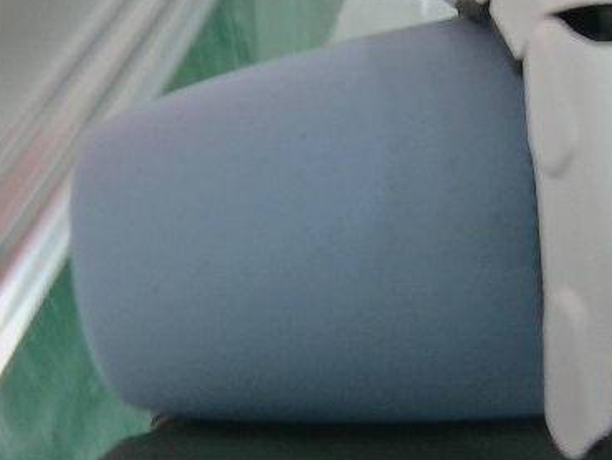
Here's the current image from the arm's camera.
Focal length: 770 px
From the camera's point of view, is point (x=445, y=156) more than 4 centimetres away? Reply YES or NO.
Answer: YES
From the camera's point of view, is point (x=263, y=297) more than 18 centimetres away? Reply YES or NO.
Answer: NO
From the camera's point of view, is point (x=531, y=45) more than 20 centimetres away? Reply YES or NO.
Answer: NO
From the camera's point of view, is point (x=139, y=455) more than 5 centimetres away? Reply YES or NO.
Answer: YES
